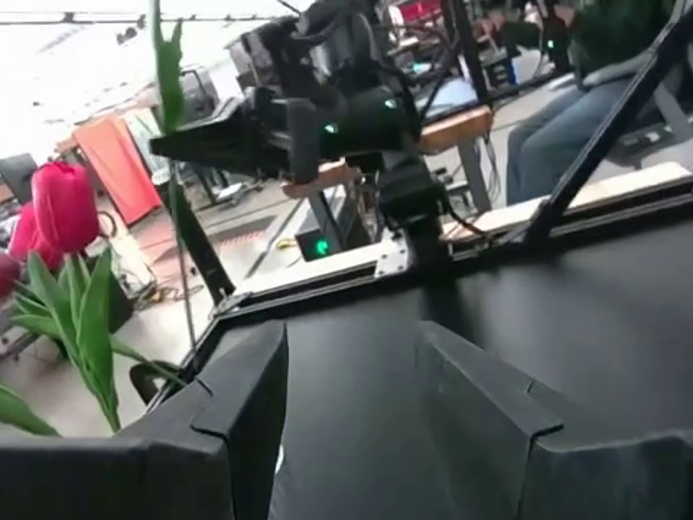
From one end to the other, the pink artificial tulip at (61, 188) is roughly 0.046 metres.
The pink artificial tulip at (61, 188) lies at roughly 0.233 metres from the camera.
